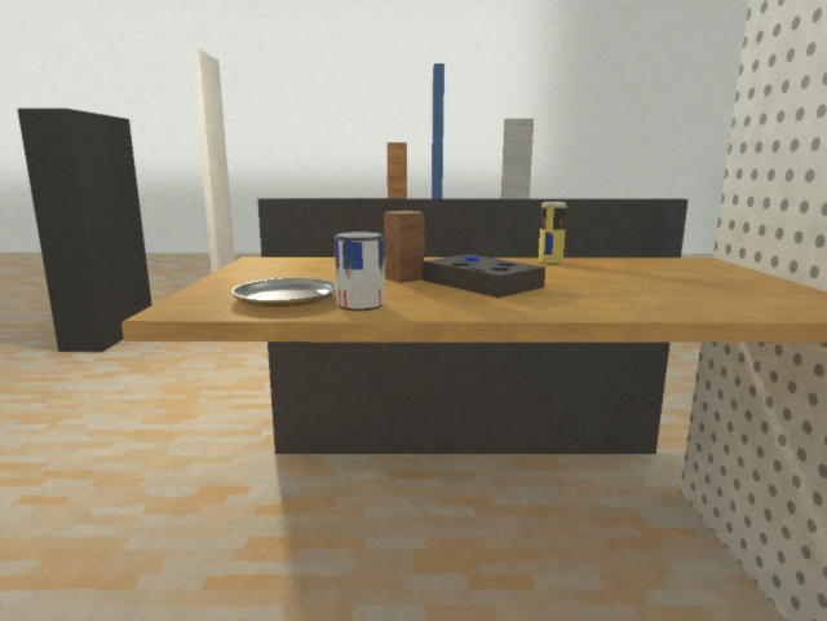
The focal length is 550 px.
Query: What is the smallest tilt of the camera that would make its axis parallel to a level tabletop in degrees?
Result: Approximately 15 deg.
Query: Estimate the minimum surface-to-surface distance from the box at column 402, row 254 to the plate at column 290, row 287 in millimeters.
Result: Approximately 139 mm.
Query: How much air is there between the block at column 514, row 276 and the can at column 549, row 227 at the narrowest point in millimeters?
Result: Approximately 197 mm.
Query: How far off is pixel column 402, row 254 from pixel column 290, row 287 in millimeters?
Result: Approximately 212 mm.
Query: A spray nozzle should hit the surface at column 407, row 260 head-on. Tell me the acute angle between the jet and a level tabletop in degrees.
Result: Approximately 0 deg.
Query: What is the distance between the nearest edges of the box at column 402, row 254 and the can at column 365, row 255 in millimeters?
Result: Approximately 143 mm.
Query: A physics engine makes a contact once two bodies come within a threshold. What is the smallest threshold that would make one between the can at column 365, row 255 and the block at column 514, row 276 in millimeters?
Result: Approximately 165 mm.
